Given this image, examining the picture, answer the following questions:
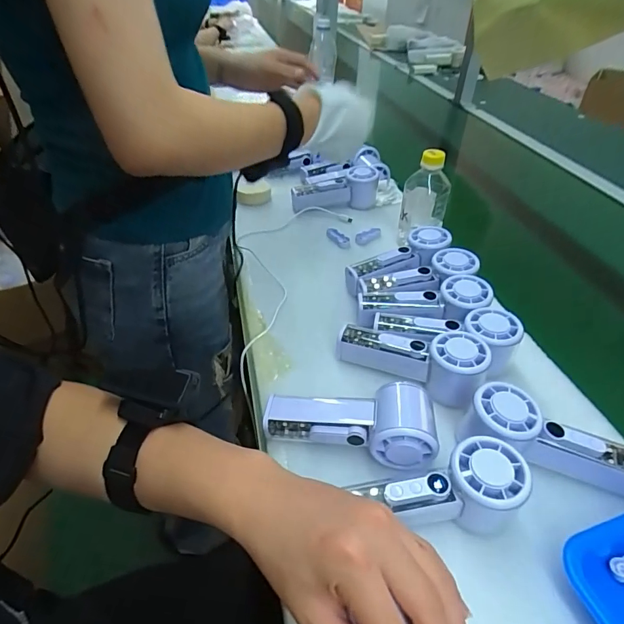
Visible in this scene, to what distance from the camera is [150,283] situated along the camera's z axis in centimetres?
50.7

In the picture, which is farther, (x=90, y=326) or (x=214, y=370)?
(x=214, y=370)

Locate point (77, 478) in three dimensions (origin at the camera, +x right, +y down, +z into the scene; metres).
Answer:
(-0.179, 0.128, 0.321)

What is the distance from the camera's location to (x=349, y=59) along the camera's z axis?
2240 millimetres

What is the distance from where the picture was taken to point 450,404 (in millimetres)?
435

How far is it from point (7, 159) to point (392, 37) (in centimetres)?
237.1

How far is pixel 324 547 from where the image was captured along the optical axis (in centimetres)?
22.9

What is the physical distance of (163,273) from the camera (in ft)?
1.663

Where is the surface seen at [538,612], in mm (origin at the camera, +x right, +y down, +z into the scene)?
(159, 211, 295)

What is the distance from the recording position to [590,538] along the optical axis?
0.320m

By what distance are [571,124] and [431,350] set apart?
3.730ft

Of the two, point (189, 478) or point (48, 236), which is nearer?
point (189, 478)

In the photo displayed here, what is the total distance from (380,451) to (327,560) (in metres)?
0.153

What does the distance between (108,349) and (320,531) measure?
44.0 centimetres

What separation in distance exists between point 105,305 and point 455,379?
42.1 centimetres

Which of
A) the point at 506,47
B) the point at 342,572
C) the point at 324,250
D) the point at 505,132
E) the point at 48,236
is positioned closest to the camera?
the point at 342,572

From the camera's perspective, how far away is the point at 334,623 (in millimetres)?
232

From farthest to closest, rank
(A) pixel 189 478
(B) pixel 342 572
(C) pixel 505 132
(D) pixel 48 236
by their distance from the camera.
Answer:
(C) pixel 505 132, (D) pixel 48 236, (A) pixel 189 478, (B) pixel 342 572

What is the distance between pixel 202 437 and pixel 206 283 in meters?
0.276

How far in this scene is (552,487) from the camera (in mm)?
364

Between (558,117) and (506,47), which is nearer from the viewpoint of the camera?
(506,47)

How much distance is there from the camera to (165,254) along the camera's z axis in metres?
0.496

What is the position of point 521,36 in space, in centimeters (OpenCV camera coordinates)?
(20.3, -26.7, 40.7)
